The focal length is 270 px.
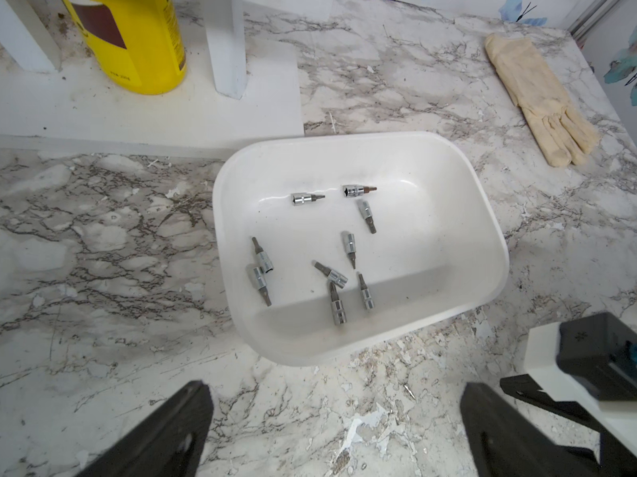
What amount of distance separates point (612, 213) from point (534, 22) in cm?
39.7

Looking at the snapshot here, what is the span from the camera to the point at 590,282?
33.3 centimetres

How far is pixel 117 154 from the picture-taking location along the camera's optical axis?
25.9cm

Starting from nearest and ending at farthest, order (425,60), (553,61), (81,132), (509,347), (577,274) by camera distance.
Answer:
1. (81,132)
2. (509,347)
3. (577,274)
4. (425,60)
5. (553,61)

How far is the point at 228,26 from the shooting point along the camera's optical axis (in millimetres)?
224

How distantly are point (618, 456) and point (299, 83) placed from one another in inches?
15.95

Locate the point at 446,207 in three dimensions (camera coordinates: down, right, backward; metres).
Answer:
(-0.032, 0.145, -0.294)

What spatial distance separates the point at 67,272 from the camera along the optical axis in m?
0.221

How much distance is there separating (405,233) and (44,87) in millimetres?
356

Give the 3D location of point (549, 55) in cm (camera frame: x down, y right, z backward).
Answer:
(-32.9, 44.2, -49.0)

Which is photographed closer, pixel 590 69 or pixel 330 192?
pixel 330 192

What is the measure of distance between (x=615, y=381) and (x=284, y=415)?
21.1 centimetres

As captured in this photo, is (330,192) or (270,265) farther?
(330,192)

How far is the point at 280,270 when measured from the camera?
0.829 ft

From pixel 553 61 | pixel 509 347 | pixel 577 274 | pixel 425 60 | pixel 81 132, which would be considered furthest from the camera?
pixel 553 61

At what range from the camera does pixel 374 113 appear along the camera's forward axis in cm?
34.7

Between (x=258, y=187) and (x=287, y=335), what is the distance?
0.426 ft

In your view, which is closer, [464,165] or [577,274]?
[464,165]

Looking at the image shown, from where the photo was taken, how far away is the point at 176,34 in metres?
0.241

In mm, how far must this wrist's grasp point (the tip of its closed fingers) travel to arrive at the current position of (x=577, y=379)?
139

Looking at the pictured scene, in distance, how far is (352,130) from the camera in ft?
1.081

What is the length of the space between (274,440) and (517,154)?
457 mm

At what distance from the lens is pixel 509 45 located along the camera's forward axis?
1.448ft

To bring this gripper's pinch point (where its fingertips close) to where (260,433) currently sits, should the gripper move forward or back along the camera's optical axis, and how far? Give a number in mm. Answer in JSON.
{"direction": "forward", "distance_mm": 117}

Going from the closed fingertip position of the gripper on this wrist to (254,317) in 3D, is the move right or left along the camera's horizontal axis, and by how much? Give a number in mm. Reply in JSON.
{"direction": "left", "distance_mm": 61}

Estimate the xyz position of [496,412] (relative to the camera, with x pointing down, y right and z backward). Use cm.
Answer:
(4.7, 5.1, -7.3)

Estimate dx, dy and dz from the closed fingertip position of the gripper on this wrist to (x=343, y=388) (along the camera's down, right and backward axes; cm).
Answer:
(7.2, 1.7, -13.9)
